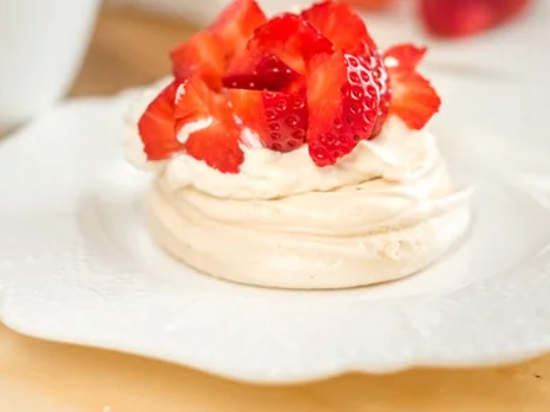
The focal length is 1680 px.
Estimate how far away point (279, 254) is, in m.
0.376
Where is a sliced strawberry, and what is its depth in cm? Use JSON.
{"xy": [352, 43], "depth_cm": 39.7}
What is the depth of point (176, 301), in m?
0.361
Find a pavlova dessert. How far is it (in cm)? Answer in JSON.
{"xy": [297, 152], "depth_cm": 38.5}
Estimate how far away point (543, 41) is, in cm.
53.9
